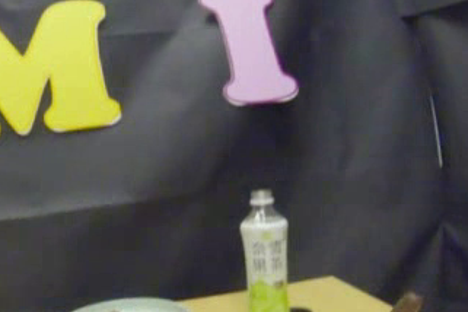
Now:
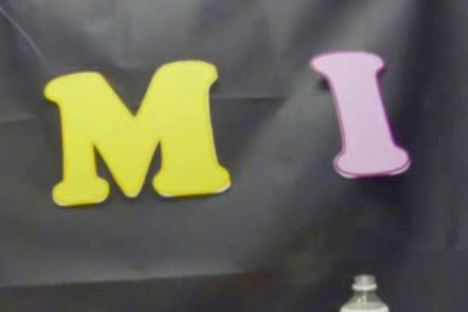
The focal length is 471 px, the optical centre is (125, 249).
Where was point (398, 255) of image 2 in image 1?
[291, 179]
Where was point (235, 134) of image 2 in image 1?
[124, 68]
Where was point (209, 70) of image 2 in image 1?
[97, 8]
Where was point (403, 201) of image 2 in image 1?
[292, 127]
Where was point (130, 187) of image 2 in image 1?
[21, 125]
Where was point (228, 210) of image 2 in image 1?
[119, 141]
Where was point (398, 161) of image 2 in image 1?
[287, 88]
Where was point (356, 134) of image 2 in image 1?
[244, 65]
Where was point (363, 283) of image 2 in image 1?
[260, 198]
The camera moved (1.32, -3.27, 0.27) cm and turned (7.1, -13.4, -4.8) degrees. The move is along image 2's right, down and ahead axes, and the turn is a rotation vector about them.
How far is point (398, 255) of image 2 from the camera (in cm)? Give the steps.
In image 1: (291, 179)
Lens distortion: too large to triangulate
Estimated depth ≈ 84.2 cm
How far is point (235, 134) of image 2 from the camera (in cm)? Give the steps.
In image 1: (124, 68)
Lens distortion: too large to triangulate
Estimated depth ≈ 88.8 cm
